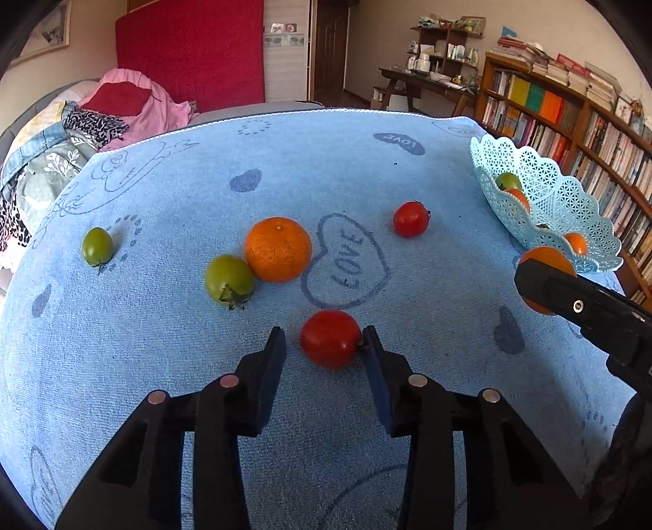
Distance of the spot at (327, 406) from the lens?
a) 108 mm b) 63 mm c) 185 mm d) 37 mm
a
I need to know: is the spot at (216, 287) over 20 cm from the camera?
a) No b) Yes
a
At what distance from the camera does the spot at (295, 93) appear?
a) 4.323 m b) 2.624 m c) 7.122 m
b
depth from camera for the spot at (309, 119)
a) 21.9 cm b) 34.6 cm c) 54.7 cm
b
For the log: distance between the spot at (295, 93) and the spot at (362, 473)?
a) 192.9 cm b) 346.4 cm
b
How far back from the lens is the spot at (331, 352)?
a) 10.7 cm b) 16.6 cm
a
